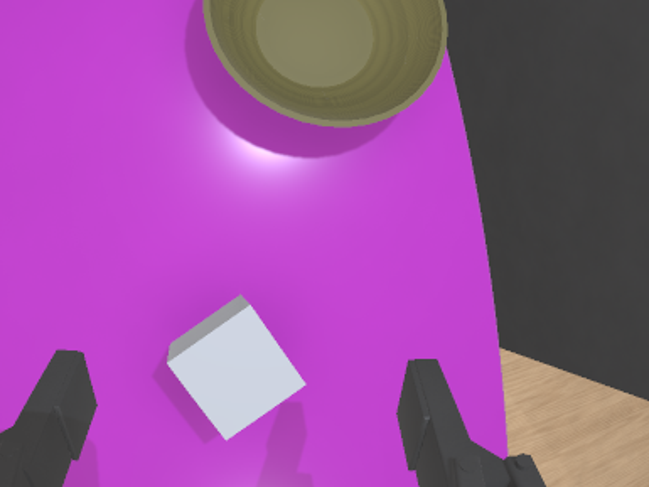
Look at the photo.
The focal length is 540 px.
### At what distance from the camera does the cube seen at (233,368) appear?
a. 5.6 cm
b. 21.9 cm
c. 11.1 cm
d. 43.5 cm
b. 21.9 cm

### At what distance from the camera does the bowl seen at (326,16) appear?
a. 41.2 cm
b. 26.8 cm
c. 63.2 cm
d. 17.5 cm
b. 26.8 cm

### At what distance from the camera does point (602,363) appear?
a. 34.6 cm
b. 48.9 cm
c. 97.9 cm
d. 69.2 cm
d. 69.2 cm

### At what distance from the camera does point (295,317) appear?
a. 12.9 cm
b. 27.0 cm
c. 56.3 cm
b. 27.0 cm

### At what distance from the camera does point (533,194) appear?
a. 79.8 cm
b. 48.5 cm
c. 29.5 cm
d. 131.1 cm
a. 79.8 cm

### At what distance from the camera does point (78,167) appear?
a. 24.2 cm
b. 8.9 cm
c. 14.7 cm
a. 24.2 cm

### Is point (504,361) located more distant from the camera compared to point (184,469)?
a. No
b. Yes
b. Yes

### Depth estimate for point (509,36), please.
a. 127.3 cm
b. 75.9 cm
b. 75.9 cm

